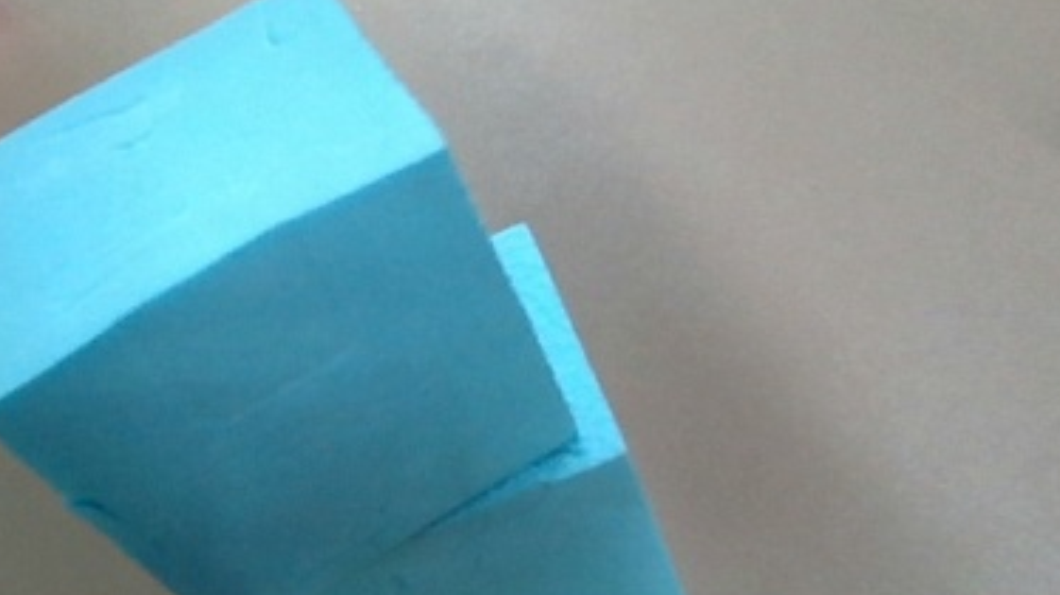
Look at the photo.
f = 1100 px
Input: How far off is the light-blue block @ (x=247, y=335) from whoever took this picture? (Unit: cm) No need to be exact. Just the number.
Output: 13
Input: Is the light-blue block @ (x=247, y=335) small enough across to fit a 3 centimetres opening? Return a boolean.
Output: false
